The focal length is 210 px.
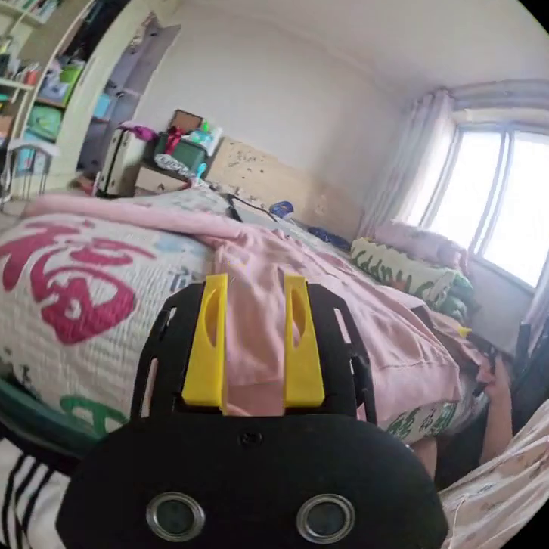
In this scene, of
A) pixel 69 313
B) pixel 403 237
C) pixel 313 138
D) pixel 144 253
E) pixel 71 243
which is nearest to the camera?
pixel 69 313

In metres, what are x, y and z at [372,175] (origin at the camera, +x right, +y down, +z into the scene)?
(1.459, -1.430, 2.749)

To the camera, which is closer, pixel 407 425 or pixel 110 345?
pixel 110 345

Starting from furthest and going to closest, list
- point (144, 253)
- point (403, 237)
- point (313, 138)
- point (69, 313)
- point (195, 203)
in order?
point (313, 138) → point (403, 237) → point (195, 203) → point (144, 253) → point (69, 313)

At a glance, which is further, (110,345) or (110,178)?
(110,178)

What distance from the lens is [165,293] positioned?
249 millimetres

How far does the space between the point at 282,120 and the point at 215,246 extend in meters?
2.60

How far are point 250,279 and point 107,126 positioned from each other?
9.889 feet

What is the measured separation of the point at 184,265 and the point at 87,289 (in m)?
0.18

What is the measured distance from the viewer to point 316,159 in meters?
2.55

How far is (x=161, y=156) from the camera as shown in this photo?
1.75 meters

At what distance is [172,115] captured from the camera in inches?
75.06

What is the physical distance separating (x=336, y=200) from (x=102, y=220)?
292.2cm

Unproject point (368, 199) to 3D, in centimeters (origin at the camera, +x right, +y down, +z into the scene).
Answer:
(139.0, -108.5, 283.5)

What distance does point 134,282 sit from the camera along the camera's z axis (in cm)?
22.8

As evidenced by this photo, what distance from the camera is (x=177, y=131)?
1769 millimetres

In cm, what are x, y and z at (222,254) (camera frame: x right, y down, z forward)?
(-10.4, -4.0, 41.6)

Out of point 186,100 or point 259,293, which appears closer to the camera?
point 259,293

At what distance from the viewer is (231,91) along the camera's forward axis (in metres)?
1.97

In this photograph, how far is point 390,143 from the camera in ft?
8.43

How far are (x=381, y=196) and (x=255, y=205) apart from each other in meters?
1.71

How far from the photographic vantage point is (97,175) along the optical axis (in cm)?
167.5

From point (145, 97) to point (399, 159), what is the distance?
3.30 meters
